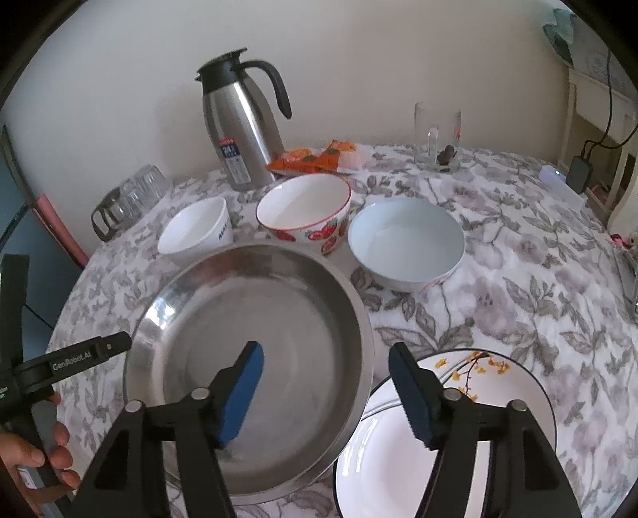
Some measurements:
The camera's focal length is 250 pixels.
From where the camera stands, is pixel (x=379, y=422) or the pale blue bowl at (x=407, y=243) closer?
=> It looks like pixel (x=379, y=422) is nearer.
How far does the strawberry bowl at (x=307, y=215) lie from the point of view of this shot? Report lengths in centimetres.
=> 33.1 cm.
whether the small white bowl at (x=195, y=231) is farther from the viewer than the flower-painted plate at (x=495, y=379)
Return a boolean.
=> true
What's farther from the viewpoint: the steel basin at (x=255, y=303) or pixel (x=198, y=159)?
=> Pixel (x=198, y=159), it's more distant.
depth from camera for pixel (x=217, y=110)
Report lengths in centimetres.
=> Approximately 31.8 cm.
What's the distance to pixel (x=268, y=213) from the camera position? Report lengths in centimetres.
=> Roughly 29.3 cm from the viewpoint.
